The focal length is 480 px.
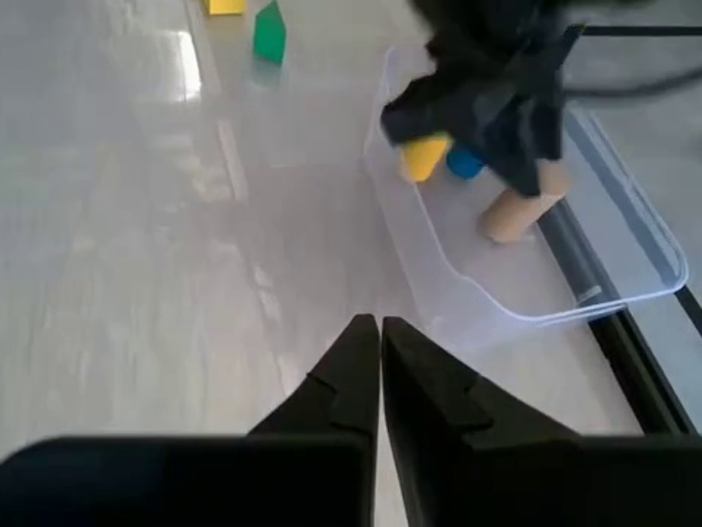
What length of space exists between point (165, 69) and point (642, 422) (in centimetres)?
41.4

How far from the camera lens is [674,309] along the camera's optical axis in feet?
5.046

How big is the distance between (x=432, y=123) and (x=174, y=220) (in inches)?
6.63

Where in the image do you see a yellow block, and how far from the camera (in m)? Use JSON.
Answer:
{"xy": [424, 155], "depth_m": 0.335}

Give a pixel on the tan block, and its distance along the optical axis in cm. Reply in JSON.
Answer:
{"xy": [514, 215], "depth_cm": 32.8}

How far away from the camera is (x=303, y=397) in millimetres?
67

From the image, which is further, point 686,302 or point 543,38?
point 686,302

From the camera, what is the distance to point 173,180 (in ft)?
1.011

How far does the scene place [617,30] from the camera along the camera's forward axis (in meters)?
2.271

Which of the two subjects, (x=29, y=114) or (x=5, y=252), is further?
(x=29, y=114)

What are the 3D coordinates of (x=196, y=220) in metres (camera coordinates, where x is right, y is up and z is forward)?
(-0.099, 0.028, 0.299)

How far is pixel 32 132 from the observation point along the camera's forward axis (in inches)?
11.73

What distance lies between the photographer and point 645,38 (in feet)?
7.539

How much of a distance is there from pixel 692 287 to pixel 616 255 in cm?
159.7

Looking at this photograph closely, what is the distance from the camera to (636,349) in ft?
1.054

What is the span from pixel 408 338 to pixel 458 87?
175 mm

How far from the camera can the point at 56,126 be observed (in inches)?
12.00

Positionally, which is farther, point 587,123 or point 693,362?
point 693,362

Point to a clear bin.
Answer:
[527, 299]

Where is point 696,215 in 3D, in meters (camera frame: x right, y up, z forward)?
(1.267, 0.174, 1.787)

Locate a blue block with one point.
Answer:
[464,163]
